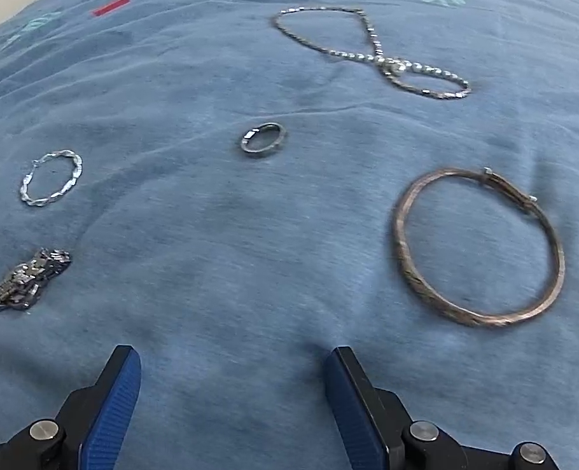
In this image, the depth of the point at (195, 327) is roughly 12.4 cm.
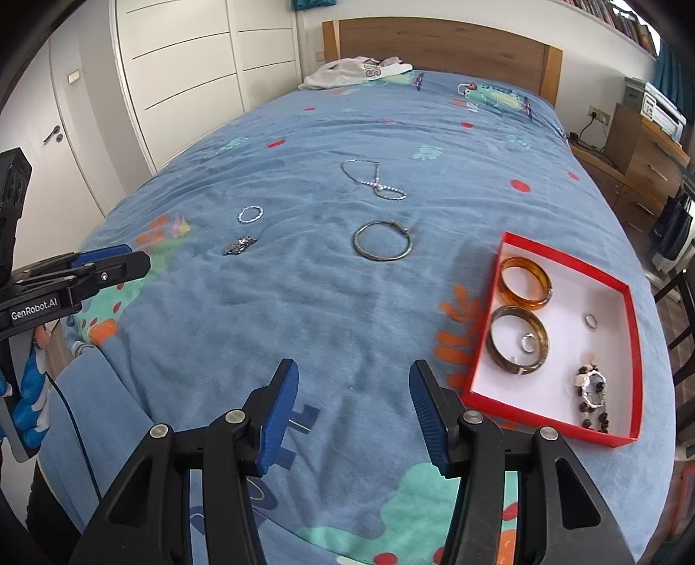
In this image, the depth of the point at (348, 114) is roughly 68.8 cm.
